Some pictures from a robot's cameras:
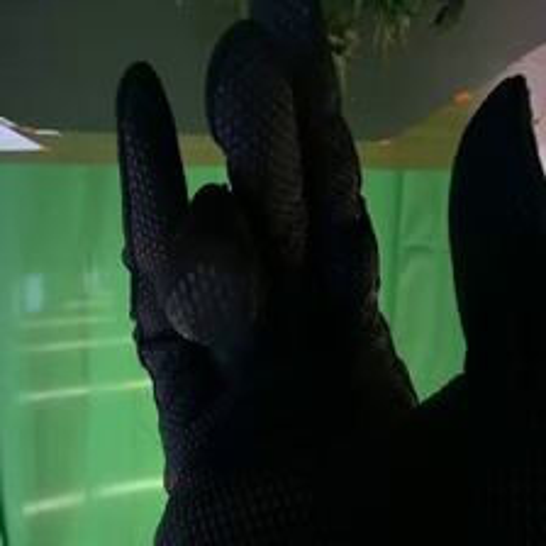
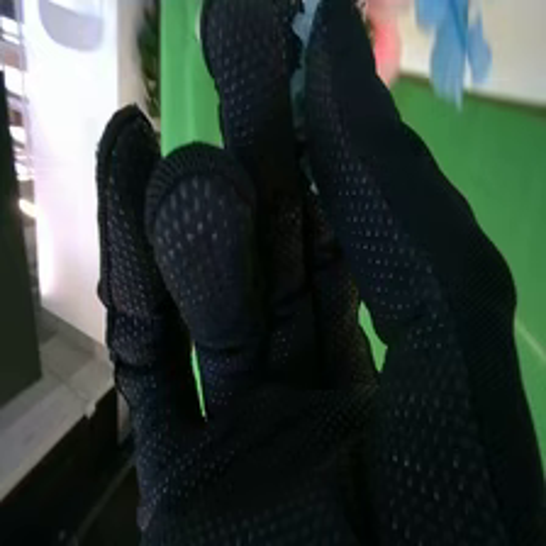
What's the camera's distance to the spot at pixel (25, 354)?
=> 54.7 cm
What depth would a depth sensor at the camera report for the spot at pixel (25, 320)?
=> 53.7 cm
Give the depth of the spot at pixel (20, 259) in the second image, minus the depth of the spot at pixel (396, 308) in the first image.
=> -42.0 cm
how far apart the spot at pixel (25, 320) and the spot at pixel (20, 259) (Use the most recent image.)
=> 7.2 cm
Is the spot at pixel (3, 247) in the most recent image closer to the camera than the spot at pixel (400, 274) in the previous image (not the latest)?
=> yes
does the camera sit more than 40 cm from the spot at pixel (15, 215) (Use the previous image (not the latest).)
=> yes
